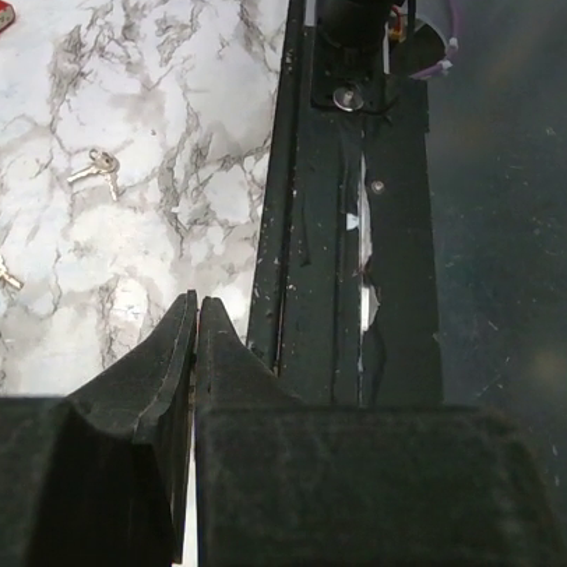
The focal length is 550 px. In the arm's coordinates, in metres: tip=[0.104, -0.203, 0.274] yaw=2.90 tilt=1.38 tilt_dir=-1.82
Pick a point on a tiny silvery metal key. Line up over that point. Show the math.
Tiny silvery metal key: at (105, 165)
Where the gripper would land: (194, 450)
Offset right in the image ≈ -0.083 m
Offset up in the image ≈ 0.233 m
Image right, in the arm's axes = (cos(yaw), sin(yaw)) = (cos(2.90), sin(2.90)) = (-0.971, 0.239)
Image up, in the arm's axes = (-sin(yaw), cos(yaw)) = (-0.239, -0.971)
Move = offset right * image right + offset up * image up = -0.083 * (-0.971, 0.239) + 0.233 * (-0.239, -0.971) = (0.025, -0.246) m
Goal = tip + move = (0.104, -0.203) + (0.025, -0.246) = (0.129, -0.449) m
Distance to move = sqrt(0.025^2 + (-0.246)^2) = 0.247 m
Lined up already (within 0.02 m)? 0.247 >= 0.02, so no
